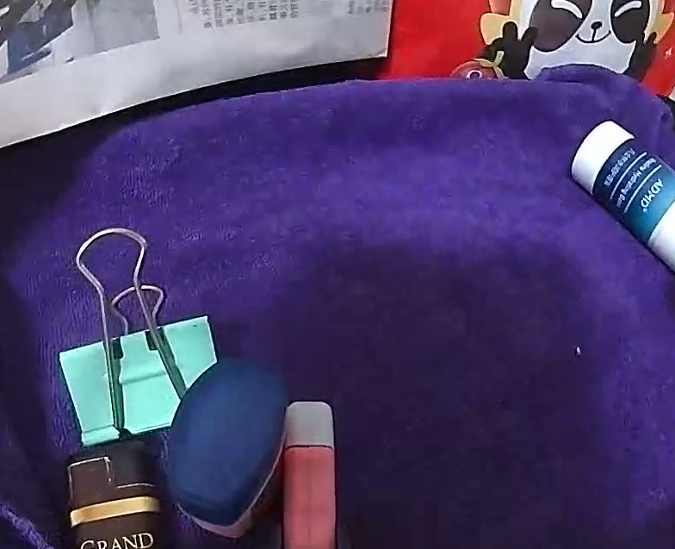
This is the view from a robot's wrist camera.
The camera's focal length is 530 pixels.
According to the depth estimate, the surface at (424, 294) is 6.9 inches from the camera.
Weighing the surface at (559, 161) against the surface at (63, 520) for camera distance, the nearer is the surface at (63, 520).
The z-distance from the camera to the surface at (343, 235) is 7.5 inches.
